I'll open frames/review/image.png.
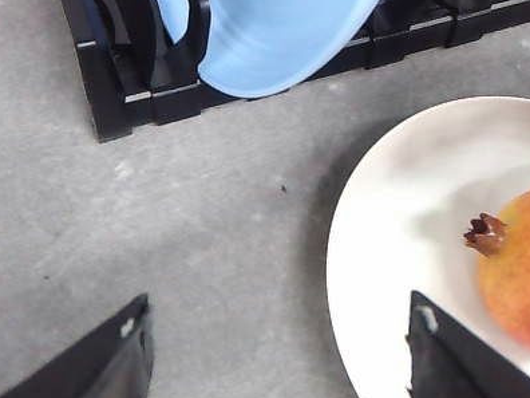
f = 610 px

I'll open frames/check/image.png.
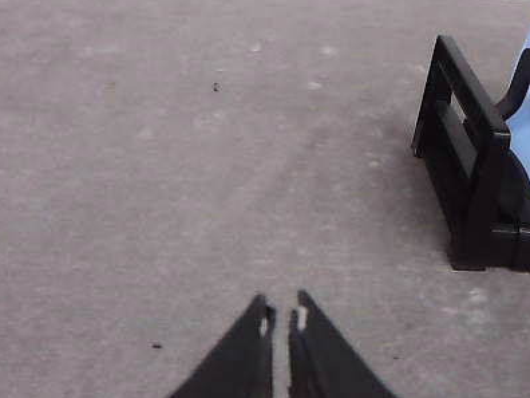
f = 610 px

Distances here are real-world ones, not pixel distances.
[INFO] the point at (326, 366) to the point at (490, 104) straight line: 23.2 centimetres
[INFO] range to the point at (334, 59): 52.4 centimetres
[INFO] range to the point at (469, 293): 29.8 centimetres
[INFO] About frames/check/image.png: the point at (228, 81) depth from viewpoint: 47.9 centimetres
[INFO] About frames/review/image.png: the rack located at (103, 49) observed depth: 24.8 centimetres
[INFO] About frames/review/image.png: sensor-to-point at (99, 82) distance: 26.5 centimetres
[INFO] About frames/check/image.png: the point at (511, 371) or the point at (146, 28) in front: the point at (511, 371)
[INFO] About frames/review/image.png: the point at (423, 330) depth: 11.2 centimetres
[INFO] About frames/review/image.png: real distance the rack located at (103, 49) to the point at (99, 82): 2.1 centimetres
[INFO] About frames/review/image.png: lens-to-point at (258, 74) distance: 27.3 centimetres
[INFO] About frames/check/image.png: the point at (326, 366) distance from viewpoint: 9.5 centimetres
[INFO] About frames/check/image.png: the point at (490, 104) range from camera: 29.1 centimetres
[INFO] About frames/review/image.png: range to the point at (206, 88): 30.7 centimetres
